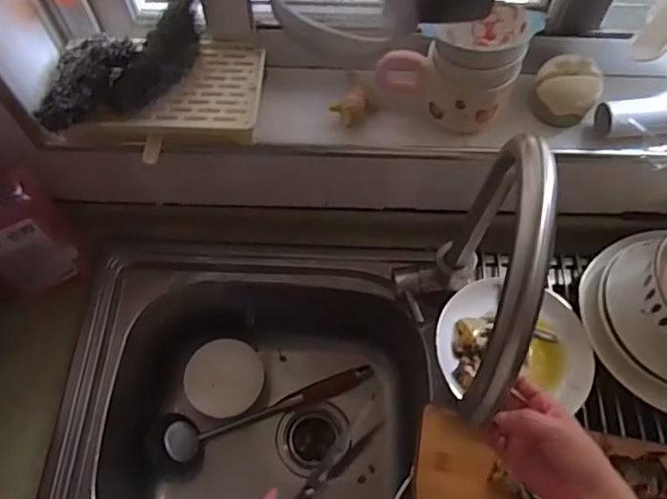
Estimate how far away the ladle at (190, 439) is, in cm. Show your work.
Opposite edges: (166, 453), (368, 364)
Physical span: about 33.0 cm
Span in pixels = sqrt((368 - 166)^2 + (453 - 364)^2) = 221 px
Focal length: about 560 px
Depth = focal length * physical span / span in pixels = 560 * 33.0 / 221 = 83.6 cm
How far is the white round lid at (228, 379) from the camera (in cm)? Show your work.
Opposite edges: (183, 378), (264, 378)
Physical span: about 12.1 cm
Span in pixels = 264 - 183 = 81 px
Depth = focal length * physical span / span in pixels = 560 * 12.1 / 81 = 83.7 cm
